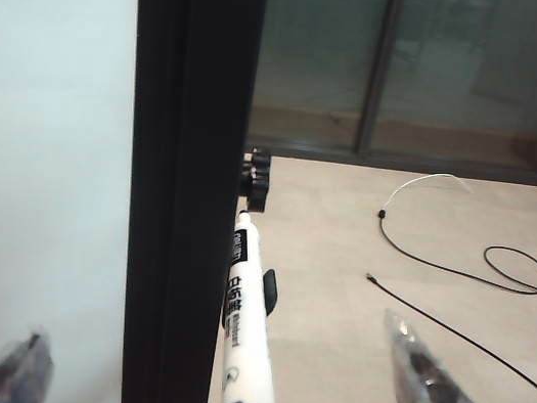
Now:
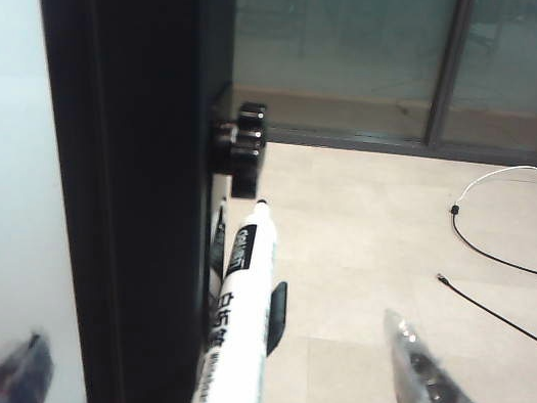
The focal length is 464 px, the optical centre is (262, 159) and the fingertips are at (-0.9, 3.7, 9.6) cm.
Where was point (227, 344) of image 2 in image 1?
[242, 309]
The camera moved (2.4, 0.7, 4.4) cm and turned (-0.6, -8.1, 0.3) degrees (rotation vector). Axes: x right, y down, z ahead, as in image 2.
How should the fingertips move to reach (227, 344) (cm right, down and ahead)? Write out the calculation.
In image 1: (242, 309)
Lens distortion: small
With the camera's turn undone = (242, 309) rotated by (0.6, 8.1, -0.3) degrees = (308, 304)
Disparity in x = 308 - 227 = 81 px
Pixels from centre = 308 - 262 = 46 px
Depth = (focal length * move right - pixels from centre * move ahead) / disparity = (464 * 2.4 - 46 * 4.4) / 81 = (1113.6 - 202.4) / 81 = 911.2 / 81 = 11.2 cm
Right of the camera = (x - centre x) * depth / focal length = (227 - 262) * 11.2 / 464 = -0.8 cm
Down from the camera = (y - centre y) * depth / focal length = (344 - 159) * 11.2 / 464 = 4.5 cm
Offset = (right, down, depth) - fingertips = (-0.8, 4.5, 11.2) - (-0.9, 3.7, 9.6) = (0.1, 0.8, 1.6) cm
Between the fingers? maybe
